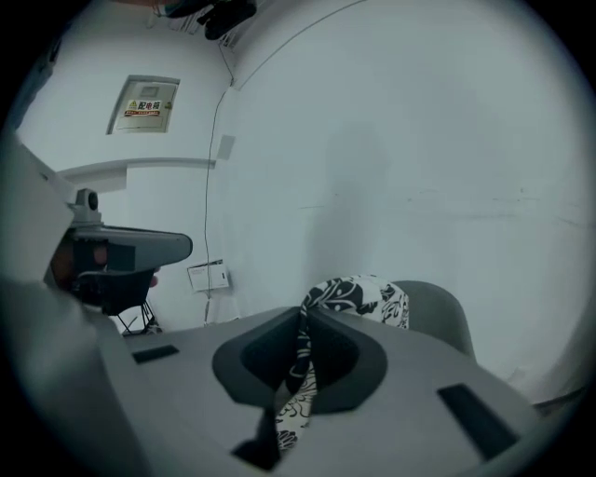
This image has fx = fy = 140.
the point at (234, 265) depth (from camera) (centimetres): 115
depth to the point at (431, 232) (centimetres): 30
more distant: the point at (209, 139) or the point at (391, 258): point at (209, 139)
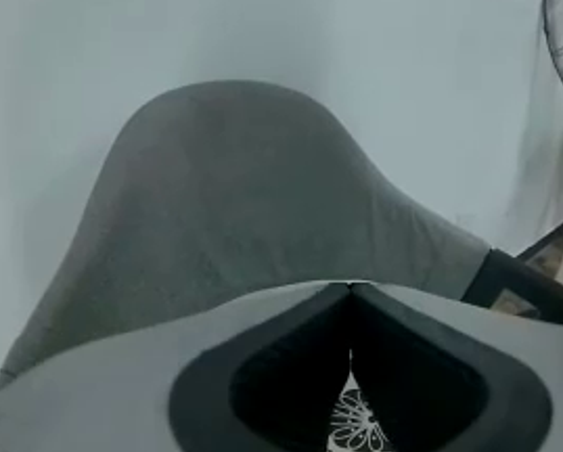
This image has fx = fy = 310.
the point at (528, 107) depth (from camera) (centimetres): 70
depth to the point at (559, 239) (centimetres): 122
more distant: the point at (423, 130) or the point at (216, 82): point at (423, 130)
